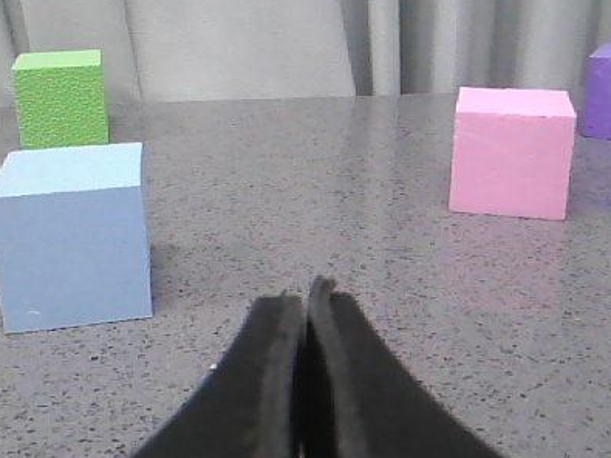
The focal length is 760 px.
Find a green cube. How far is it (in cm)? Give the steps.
Position in the image: (61, 98)
Endpoints: (16, 102), (106, 95)
Apparent size = sqrt((106 - 16)**2 + (102 - 95)**2) = 90 px
True size ~ 6.2 cm
Distance = focal length * true size / apparent size = 760 * 6.2 / 90 = 52.4 cm
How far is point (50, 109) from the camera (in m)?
0.55
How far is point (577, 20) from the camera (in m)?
0.72
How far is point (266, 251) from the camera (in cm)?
38.8
